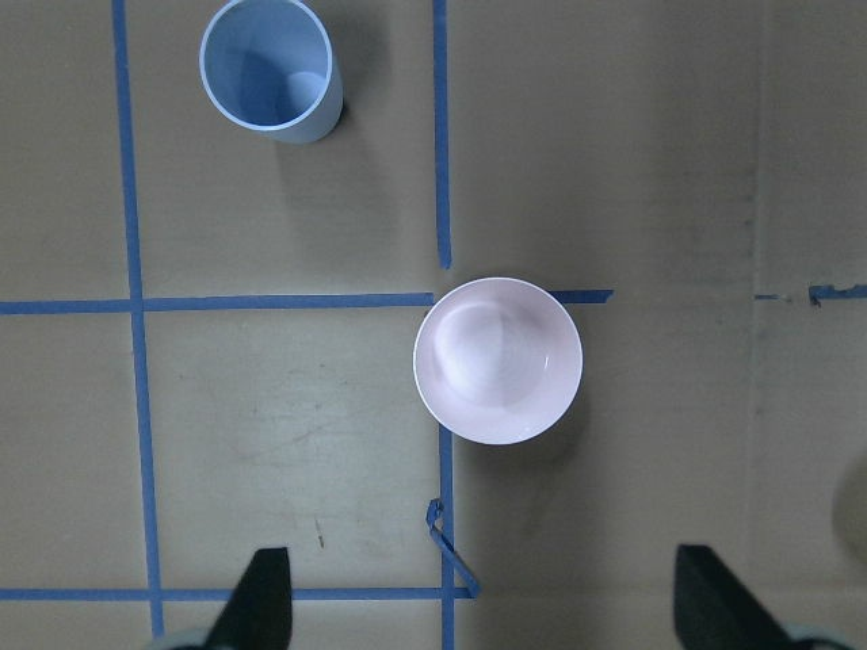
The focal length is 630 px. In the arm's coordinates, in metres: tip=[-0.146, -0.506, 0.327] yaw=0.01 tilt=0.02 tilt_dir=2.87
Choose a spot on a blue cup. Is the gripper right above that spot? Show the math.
Blue cup: pixel (268, 71)
Going straight down, the gripper lands at: (462, 360)
Error right in the picture ≈ -0.137 m
Error up in the picture ≈ 0.211 m
Picture right, in the arm's axes = (cos(yaw), sin(yaw)) = (cos(0.01), sin(0.01)) = (1.000, 0.010)
Picture up, in the arm's axes = (-sin(yaw), cos(yaw)) = (-0.010, 1.000)
Move = error right × picture right + error up × picture up = -0.137 × (1.000, 0.010) + 0.211 × (-0.010, 1.000) = (-0.139, 0.210) m
Goal = tip + move = (-0.146, -0.506) + (-0.139, 0.210) = (-0.285, -0.296) m
Distance to move = √((-0.139)² + 0.210²) = 0.252 m
Lined up (within 0.02 m)? 0.252 ≥ 0.02, so no
